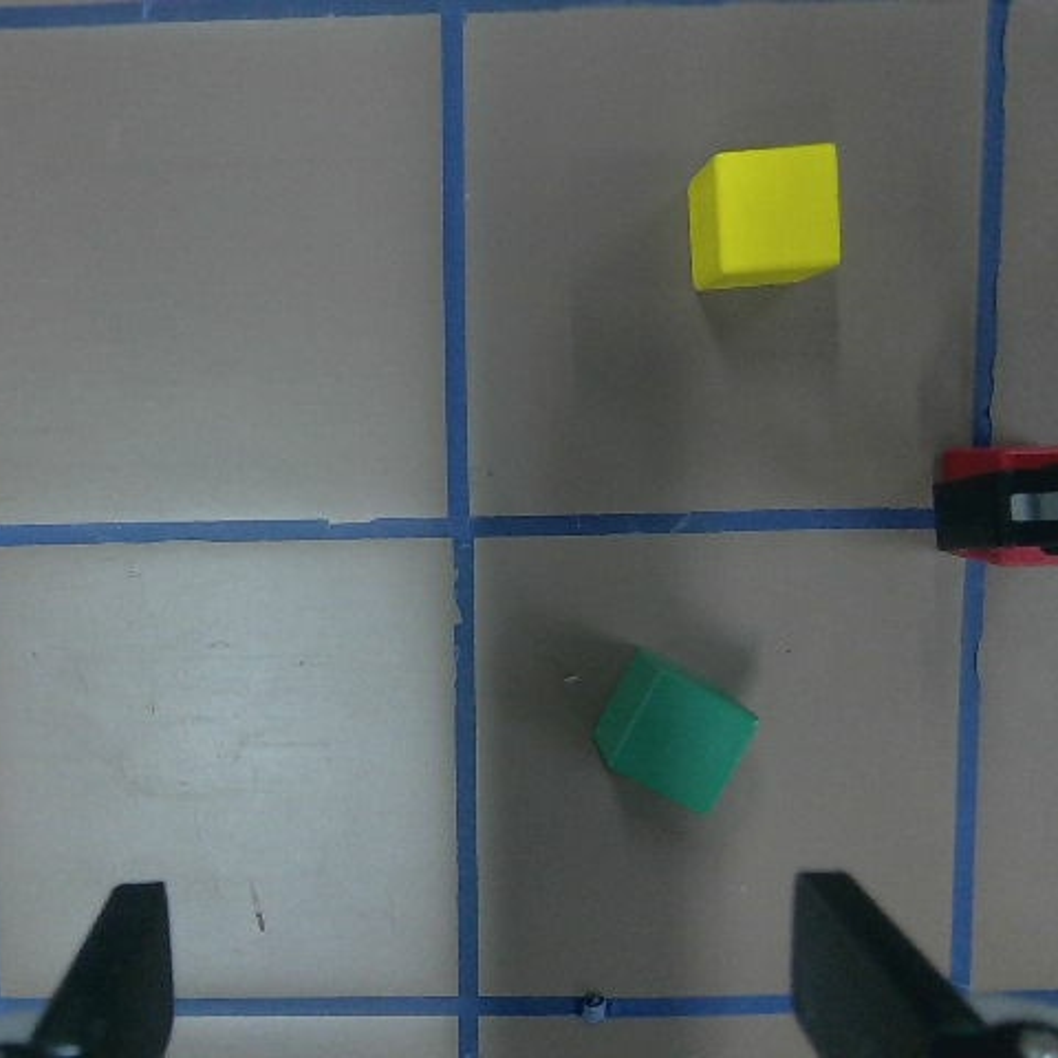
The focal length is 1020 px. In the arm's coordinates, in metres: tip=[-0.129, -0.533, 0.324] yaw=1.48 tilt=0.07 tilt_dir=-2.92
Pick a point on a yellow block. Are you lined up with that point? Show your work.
Yellow block: at (763, 203)
Where the gripper would land: (441, 622)
Gap right in the picture ≈ 0.134 m
Gap up in the picture ≈ 0.176 m
Picture right, in the arm's axes = (cos(yaw), sin(yaw)) = (cos(1.48), sin(1.48)) = (0.091, 0.996)
Picture up, in the arm's axes = (-sin(yaw), cos(yaw)) = (-0.996, 0.091)
Move = gap right * picture right + gap up * picture up = 0.134 * (0.091, 0.996) + 0.176 * (-0.996, 0.091) = (-0.163, 0.149) m
New position = tip + move = (-0.129, -0.533) + (-0.163, 0.149) = (-0.292, -0.384) m
Distance to move = sqrt((-0.163)^2 + 0.149^2) = 0.221 m
Lined up (within 0.02 m)? 0.221 >= 0.02, so no
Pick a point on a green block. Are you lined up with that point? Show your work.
Green block: at (668, 732)
Where the gripper would land: (441, 622)
Gap right in the picture ≈ 0.095 m
Gap up in the picture ≈ -0.043 m
Picture right, in the arm's axes = (cos(yaw), sin(yaw)) = (cos(1.48), sin(1.48)) = (0.091, 0.996)
Picture up, in the arm's axes = (-sin(yaw), cos(yaw)) = (-0.996, 0.091)
Move = gap right * picture right + gap up * picture up = 0.095 * (0.091, 0.996) + (-0.043) * (-0.996, 0.091) = (0.051, 0.091) m
New position = tip + move = (-0.129, -0.533) + (0.051, 0.091) = (-0.078, -0.442) m
Distance to move = sqrt(0.051^2 + 0.091^2) = 0.104 m
Lined up (within 0.02 m)? 0.104 >= 0.02, so no
